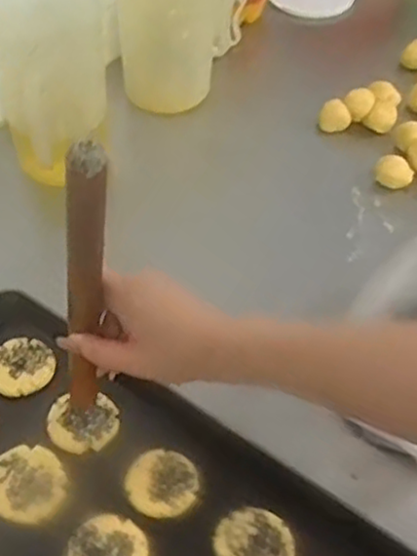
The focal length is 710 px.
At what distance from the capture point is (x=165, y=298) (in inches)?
19.10

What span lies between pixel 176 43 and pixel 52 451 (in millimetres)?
517

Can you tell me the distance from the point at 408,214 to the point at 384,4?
55.3cm

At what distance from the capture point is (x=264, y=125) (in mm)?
995

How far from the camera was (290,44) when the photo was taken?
1140mm

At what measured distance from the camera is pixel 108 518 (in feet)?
1.881

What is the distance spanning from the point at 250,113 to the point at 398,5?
0.418 m

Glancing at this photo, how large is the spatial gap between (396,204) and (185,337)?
45.0 cm

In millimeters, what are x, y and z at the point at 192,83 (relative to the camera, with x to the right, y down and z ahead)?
(-22, -249, 918)

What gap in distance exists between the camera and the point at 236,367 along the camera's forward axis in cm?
48.0

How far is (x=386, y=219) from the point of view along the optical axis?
32.31 inches

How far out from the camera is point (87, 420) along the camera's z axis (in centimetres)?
65.0

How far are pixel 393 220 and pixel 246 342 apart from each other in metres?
0.414

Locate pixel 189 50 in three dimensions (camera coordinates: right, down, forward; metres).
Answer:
(-0.025, -0.279, 0.880)

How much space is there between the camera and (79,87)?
831mm

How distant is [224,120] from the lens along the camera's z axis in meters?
0.952

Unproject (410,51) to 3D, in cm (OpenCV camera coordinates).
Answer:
(27.7, -31.2, 101.1)

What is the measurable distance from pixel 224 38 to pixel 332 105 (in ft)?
0.552
